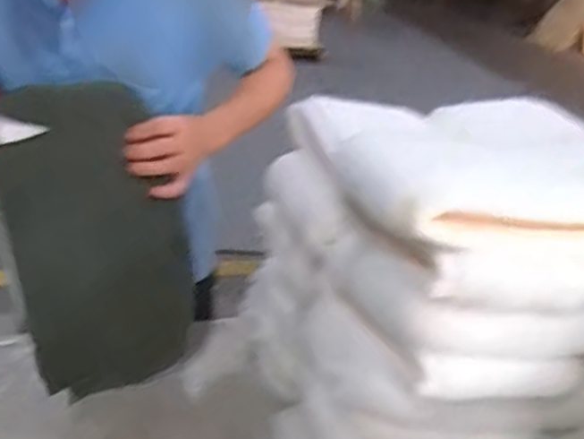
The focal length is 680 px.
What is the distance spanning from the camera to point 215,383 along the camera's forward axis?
1.014 meters

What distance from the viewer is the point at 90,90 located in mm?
841

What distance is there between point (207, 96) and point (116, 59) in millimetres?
156

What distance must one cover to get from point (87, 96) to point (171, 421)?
0.463m

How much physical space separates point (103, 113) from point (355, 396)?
0.460m

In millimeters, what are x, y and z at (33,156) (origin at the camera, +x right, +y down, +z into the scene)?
(-319, -78, 822)

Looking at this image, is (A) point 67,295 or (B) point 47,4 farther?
(B) point 47,4

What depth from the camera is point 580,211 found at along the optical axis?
2.267 ft

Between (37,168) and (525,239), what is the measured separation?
56.8 cm

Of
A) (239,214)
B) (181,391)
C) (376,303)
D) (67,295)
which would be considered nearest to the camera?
(376,303)

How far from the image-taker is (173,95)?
108.4 centimetres

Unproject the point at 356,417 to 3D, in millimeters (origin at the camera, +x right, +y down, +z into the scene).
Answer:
(67, 207, 708)

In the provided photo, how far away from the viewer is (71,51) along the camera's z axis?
3.288 ft

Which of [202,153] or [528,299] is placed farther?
[202,153]

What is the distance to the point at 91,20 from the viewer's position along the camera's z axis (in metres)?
0.985

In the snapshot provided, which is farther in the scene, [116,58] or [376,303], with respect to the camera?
[116,58]

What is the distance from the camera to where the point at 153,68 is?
3.454 feet

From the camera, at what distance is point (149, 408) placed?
0.973 metres

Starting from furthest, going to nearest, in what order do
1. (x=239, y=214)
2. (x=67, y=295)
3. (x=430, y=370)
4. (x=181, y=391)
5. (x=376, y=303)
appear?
(x=239, y=214), (x=181, y=391), (x=67, y=295), (x=376, y=303), (x=430, y=370)

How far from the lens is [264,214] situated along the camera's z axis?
39.24 inches

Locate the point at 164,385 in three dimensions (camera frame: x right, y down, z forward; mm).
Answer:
(-194, 252, 1013)

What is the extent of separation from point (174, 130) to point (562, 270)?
49.7 centimetres

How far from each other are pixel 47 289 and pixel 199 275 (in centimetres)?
36.2
